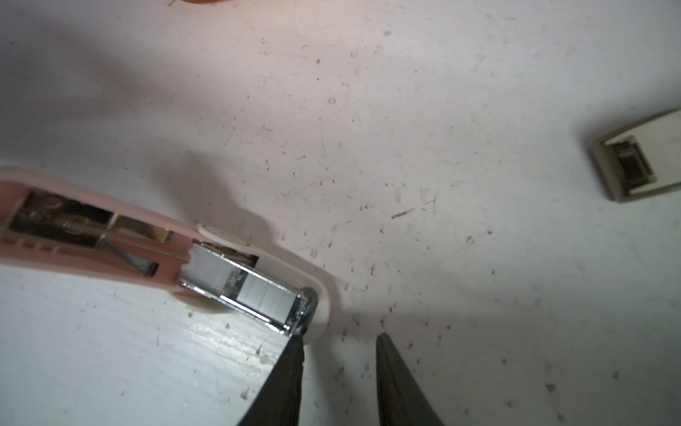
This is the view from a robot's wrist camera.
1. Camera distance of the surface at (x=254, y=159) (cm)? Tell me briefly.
Estimated at 12.5cm.
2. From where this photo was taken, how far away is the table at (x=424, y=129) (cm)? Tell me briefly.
Roughly 12.0cm.
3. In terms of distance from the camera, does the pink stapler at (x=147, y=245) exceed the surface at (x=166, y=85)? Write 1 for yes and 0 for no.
0
